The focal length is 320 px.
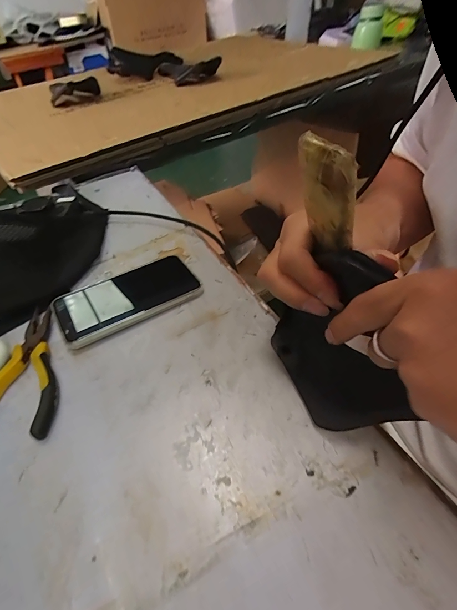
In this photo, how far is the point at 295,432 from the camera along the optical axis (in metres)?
0.262

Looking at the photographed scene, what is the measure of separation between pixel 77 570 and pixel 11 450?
0.112 metres

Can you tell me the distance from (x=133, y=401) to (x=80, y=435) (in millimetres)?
53

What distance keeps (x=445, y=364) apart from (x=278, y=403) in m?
0.149

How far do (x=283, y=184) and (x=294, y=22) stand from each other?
1.949ft

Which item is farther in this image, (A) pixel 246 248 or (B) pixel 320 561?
(A) pixel 246 248

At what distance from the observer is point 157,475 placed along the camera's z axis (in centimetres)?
23.4

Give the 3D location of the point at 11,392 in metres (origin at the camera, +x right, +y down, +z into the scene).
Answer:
(-0.211, 0.085, 0.278)

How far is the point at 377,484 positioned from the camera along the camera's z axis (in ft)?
0.779

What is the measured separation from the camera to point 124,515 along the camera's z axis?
215mm

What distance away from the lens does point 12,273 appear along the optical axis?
35.5 cm

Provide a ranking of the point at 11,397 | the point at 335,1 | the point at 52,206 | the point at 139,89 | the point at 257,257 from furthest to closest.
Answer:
the point at 335,1 → the point at 257,257 → the point at 139,89 → the point at 52,206 → the point at 11,397

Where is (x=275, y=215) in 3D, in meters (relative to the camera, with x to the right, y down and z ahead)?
(0.223, -0.449, 1.692)

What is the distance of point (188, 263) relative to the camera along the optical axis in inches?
16.06

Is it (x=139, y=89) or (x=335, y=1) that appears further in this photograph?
(x=335, y=1)

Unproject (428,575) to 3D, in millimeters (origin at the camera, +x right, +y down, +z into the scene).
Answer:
(122, 168, 202)

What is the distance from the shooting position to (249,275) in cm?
139.4

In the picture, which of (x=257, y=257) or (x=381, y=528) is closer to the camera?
(x=381, y=528)

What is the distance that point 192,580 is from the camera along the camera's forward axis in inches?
7.57

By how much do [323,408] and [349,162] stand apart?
0.588 ft

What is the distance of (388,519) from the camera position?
22.2 centimetres

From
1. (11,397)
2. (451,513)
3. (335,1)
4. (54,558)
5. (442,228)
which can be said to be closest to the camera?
(54,558)

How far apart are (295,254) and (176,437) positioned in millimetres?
173
